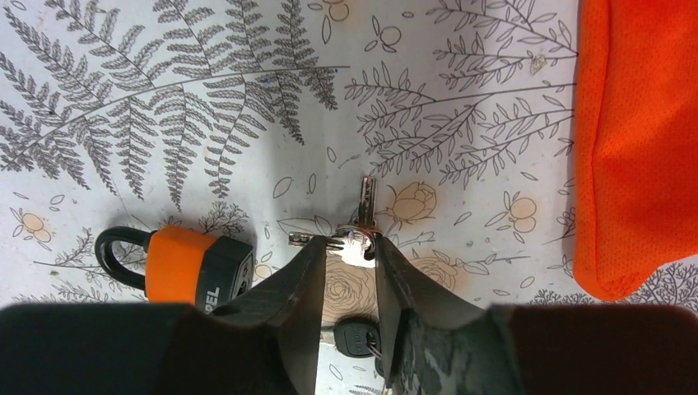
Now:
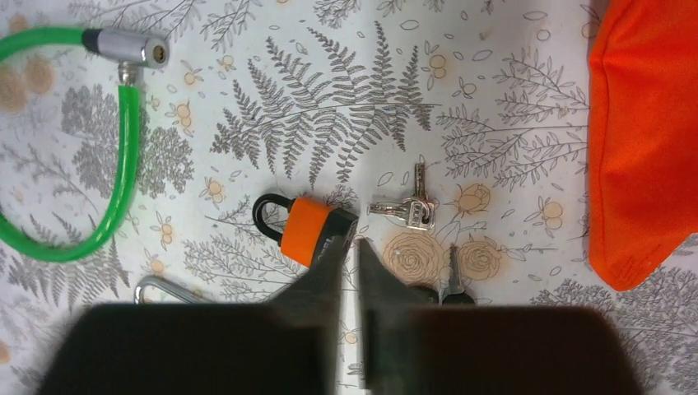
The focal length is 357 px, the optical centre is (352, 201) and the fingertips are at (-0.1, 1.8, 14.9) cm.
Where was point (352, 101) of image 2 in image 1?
[206, 72]
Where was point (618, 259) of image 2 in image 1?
[616, 277]
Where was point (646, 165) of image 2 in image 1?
[661, 142]
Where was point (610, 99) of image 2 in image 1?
[612, 43]
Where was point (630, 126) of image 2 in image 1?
[640, 83]
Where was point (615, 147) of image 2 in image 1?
[616, 118]
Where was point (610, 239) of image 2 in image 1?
[605, 254]
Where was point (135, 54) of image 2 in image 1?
out of view
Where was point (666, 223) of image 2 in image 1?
[687, 235]
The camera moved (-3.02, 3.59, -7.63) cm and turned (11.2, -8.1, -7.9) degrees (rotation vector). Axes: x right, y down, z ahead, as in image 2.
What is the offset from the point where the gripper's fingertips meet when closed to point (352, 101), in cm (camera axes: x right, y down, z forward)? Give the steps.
Same point in image 1: (206, 72)
Lens distortion: small
With the camera's turn undone = (206, 72) rotated by (-11.2, 8.1, 7.9) degrees = (280, 137)
Disparity in x = 280 - 352 = -72 px
Pixels from centre = 280 - 352 = -72 px
Depth = (focal length · move right - pixels from centre · move ahead) / disparity = (357 · (-3.02) - (-72) · (-7.63)) / (-72) = (-1078.14 - 549.36) / (-72) = -1627.5 / (-72) = 22.6 cm
Right of the camera = (x - centre x) · depth / focal length = (352 - 352) · 22.6 / 357 = 0.0 cm
Down from the camera = (y - centre y) · depth / focal length = (101 - 201) · 22.6 / 357 = -6.3 cm
From the fingertips = (right, down, depth) - fingertips = (0.0, -6.3, 22.6) - (-0.1, 1.8, 14.9) = (0.1, -8.1, 7.7) cm
Between the fingers? no
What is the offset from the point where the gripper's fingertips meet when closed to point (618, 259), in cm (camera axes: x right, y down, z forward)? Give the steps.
Same point in image 1: (616, 277)
Lens distortion: small
With the camera's turn undone = (616, 277) rotated by (-11.2, 8.1, 7.9) degrees = (709, 419)
Disparity in y = 419 - 259 = 160 px
Pixels from centre = 419 - 201 = 218 px
Depth = (focal length · move down - pixels from centre · move ahead) / disparity = (357 · 3.59 - 218 · (-7.63)) / 160 = (1281.63 - (-1663.34)) / 160 = 2944.97 / 160 = 18.4 cm
Right of the camera ≈ 13.9 cm
Down from the camera ≈ 3.0 cm
From the fingertips = (right, down, depth) - fingertips = (13.9, 3.0, 18.4) - (-0.1, 1.8, 14.9) = (14.0, 1.2, 3.5) cm
Between the fingers? no
